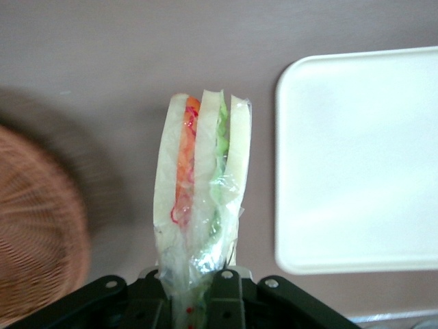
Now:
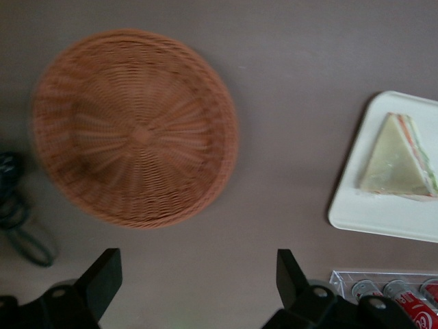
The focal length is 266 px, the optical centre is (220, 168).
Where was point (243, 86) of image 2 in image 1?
[83, 115]
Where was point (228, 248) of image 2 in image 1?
hidden
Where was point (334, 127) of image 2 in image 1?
hidden
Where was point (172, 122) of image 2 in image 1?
[13, 187]
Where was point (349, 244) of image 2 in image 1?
[329, 284]
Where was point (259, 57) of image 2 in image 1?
[83, 69]
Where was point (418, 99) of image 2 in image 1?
[369, 55]
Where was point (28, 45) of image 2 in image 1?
out of view
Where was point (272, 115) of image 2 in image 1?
[139, 143]
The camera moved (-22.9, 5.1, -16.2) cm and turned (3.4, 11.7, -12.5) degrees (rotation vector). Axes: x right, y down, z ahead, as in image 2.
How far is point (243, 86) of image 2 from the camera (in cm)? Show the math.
Same point in image 1: (83, 115)
Lens distortion: small
Without the rotation = (83, 115) rotated by (-3.4, -11.7, 12.5) degrees = (24, 87)
Disparity in x = 24 - 243 = -219 px
Pixels from centre = 24 - 220 = -196 px
Depth = (focal length × move right - pixels from centre × move ahead) / disparity = (266 × (-22.9) - (-196) × (-16.2)) / (-219) = (-6091.4 - 3175.2) / (-219) = -9266.6 / (-219) = 42.3 cm
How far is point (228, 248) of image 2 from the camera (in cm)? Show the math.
Same point in image 1: hidden, so can't triangulate
Estimated depth ≈ 52.3 cm
